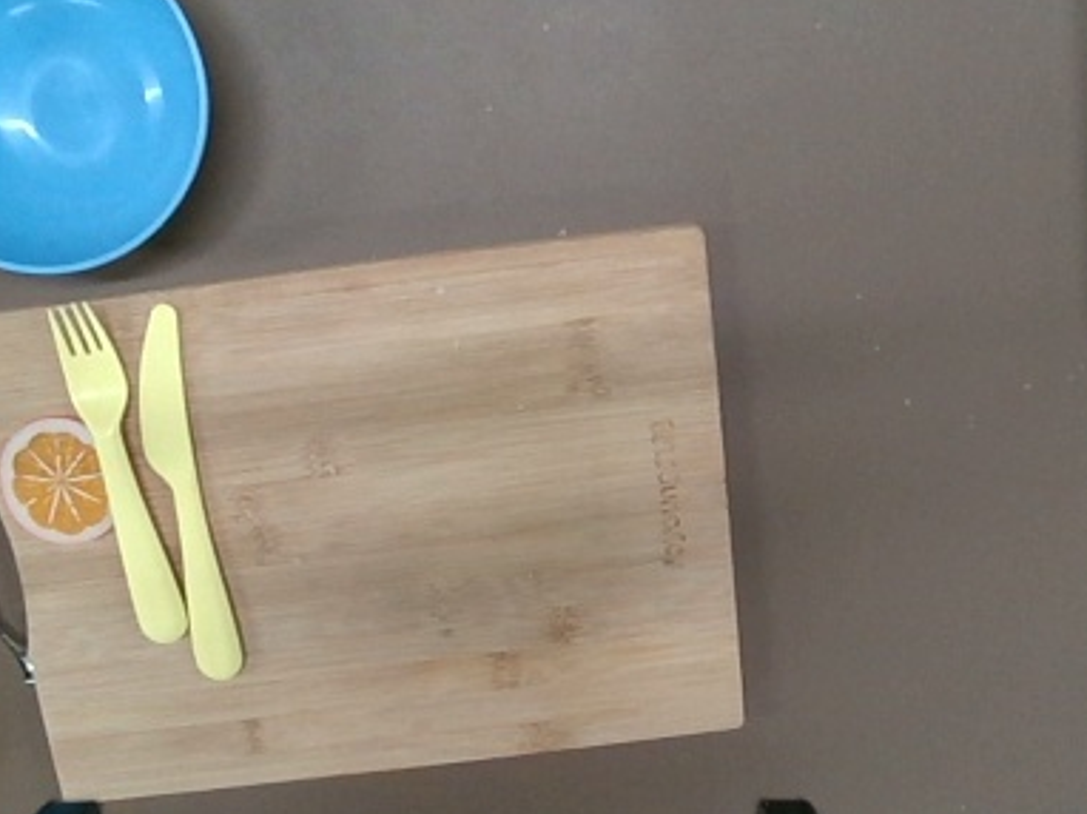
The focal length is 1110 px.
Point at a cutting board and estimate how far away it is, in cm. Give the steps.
Position in the image: (408, 510)
Opposite edges: (15, 559), (725, 475)
Apparent span = sqrt((725 - 15)**2 + (559 - 475)**2) = 715 px
Actual span ~ 32.2 cm
Depth = focal length * actual span / apparent span = 1110 * 32.2 / 715 = 50.0 cm
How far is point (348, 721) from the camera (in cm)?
51.7
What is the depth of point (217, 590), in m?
0.50
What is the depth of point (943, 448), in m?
0.50
